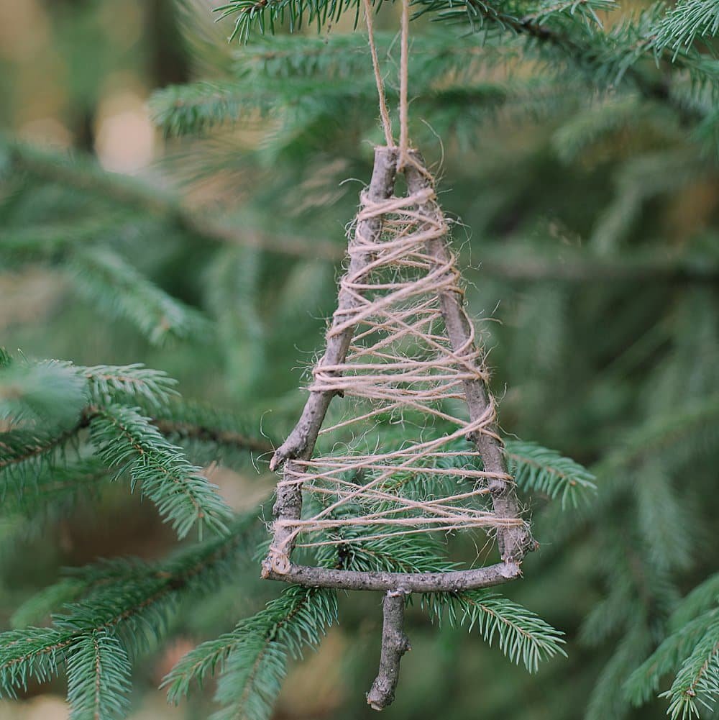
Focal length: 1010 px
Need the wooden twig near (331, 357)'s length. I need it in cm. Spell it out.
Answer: Twelve centimetres
